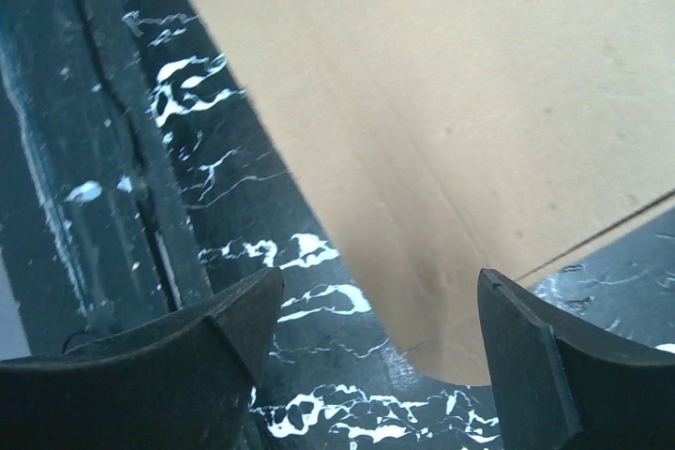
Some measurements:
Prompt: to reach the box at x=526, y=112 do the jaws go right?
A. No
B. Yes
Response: B

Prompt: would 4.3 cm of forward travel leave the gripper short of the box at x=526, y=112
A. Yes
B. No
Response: A

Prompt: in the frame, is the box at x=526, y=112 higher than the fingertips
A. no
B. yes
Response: B

